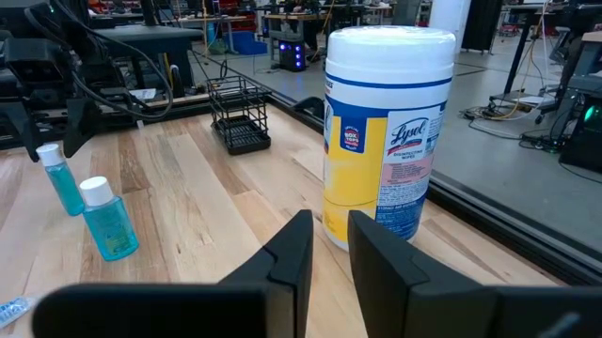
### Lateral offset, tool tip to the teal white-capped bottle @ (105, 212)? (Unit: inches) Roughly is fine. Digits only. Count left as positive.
8

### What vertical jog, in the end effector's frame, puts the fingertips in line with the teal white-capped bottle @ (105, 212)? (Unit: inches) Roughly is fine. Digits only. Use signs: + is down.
3

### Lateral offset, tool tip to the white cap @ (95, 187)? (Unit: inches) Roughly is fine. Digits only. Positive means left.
8

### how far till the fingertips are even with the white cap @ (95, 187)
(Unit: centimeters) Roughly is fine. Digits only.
16

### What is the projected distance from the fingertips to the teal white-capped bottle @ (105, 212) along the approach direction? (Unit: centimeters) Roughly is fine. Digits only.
16

